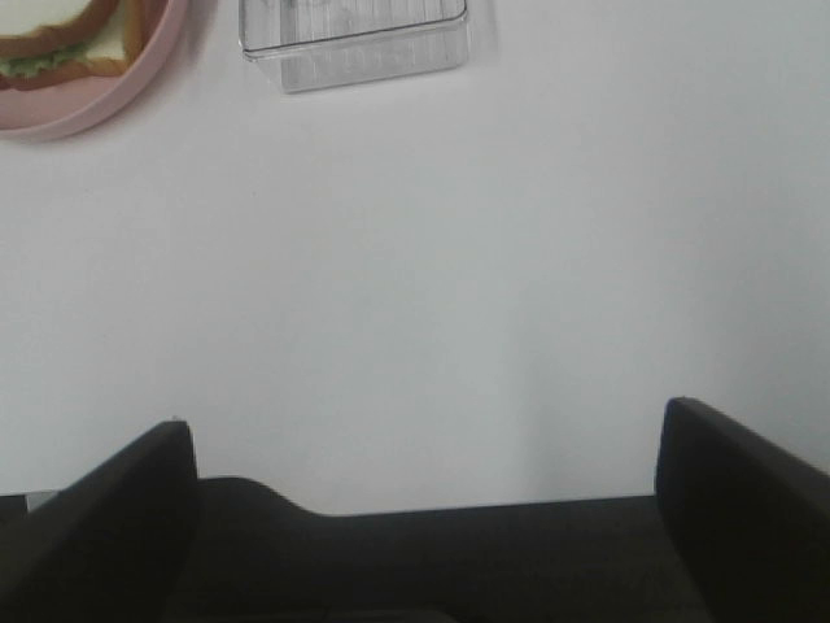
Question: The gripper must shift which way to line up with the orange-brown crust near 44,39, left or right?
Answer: left

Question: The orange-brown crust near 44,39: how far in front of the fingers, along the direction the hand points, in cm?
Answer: roughly 33 cm

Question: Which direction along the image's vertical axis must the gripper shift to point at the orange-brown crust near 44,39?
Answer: up

